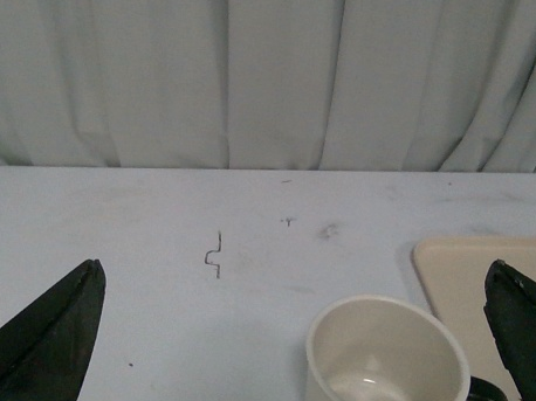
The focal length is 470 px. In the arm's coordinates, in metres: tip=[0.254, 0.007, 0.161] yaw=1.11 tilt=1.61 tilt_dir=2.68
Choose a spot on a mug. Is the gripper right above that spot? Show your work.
Mug: pixel (387, 378)
Spot straight below the gripper: below the picture
Offset right in the picture ≈ 0.105 m
Offset up in the picture ≈ 0.155 m
Picture right, in the arm's axes = (cos(yaw), sin(yaw)) = (cos(1.11), sin(1.11)) = (0.445, 0.896)
Picture up, in the arm's axes = (-sin(yaw), cos(yaw)) = (-0.896, 0.445)
Move = offset right * picture right + offset up * picture up = 0.105 * (0.445, 0.896) + 0.155 * (-0.896, 0.445) = (-0.092, 0.163) m
Target = tip + move = (0.254, 0.007) + (-0.092, 0.163) = (0.162, 0.170) m
Distance to move = sqrt((-0.092)^2 + 0.163^2) = 0.187 m
Lined up (within 0.02 m)? 0.187 >= 0.02, so no
